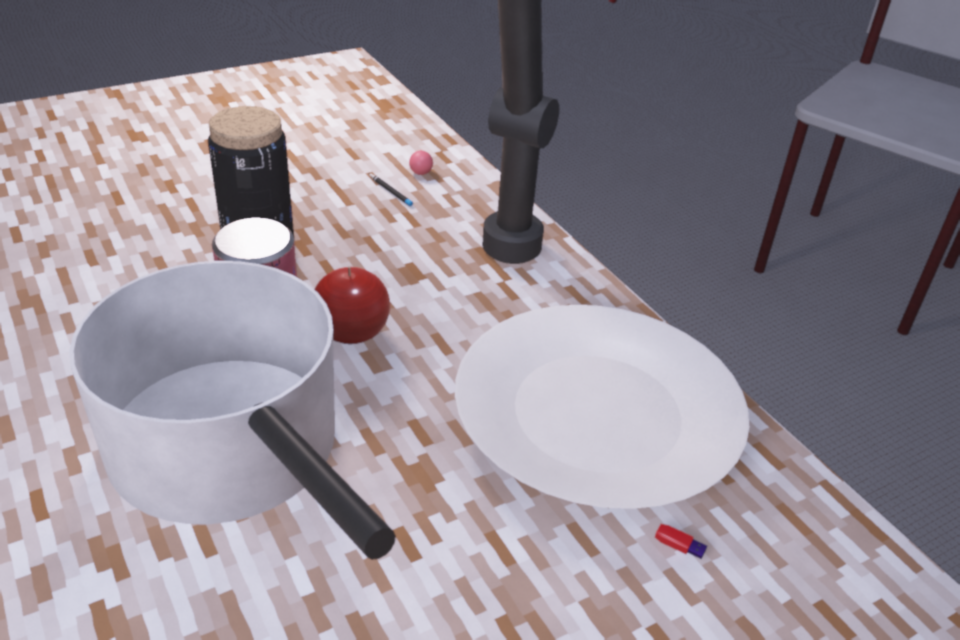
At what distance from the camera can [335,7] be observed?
3728 millimetres

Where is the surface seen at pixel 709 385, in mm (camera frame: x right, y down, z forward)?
(215, 61, 857)

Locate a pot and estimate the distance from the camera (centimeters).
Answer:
[210, 370], 85.3 centimeters

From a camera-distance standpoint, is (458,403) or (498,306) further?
(498,306)

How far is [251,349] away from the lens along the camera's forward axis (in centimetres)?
85.7

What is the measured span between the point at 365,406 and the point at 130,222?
0.411 m

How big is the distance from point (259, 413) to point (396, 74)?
275.9 cm

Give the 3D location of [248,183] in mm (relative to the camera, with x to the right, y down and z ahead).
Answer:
(-235, -138, 928)

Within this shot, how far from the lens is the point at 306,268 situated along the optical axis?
995mm

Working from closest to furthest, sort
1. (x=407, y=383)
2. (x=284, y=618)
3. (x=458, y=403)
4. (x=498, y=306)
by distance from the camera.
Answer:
(x=284, y=618), (x=458, y=403), (x=407, y=383), (x=498, y=306)

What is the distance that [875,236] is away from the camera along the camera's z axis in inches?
101.23

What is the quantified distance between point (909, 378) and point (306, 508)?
1763mm

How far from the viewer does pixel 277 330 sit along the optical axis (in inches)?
32.86

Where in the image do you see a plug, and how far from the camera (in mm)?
[680,541], 720 mm

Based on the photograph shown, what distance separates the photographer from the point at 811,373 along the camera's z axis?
2.090 metres

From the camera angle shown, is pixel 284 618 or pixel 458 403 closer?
pixel 284 618

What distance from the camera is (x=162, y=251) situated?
1.005 meters

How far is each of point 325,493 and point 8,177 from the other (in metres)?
0.763

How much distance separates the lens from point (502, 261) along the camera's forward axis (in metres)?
1.019
